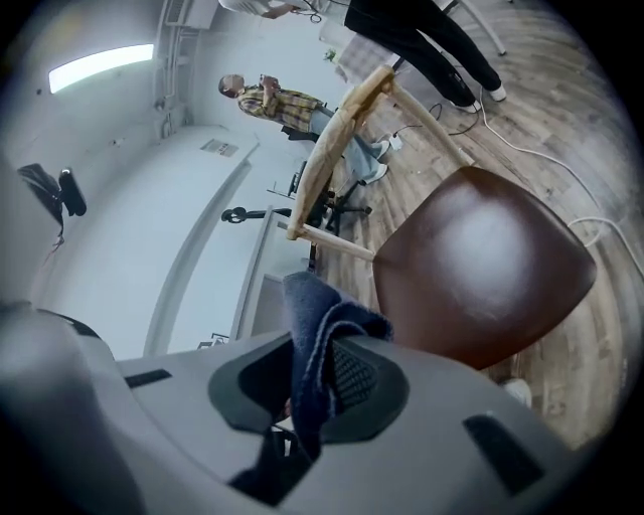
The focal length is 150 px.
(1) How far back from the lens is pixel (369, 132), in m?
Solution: ~1.524 m
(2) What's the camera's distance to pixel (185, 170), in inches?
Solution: ~58.6 in
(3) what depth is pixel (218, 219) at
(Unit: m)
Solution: ~1.588 m
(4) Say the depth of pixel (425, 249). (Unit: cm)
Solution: ~27.9 cm
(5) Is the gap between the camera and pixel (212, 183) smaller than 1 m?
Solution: no
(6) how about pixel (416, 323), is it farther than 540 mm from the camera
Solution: no
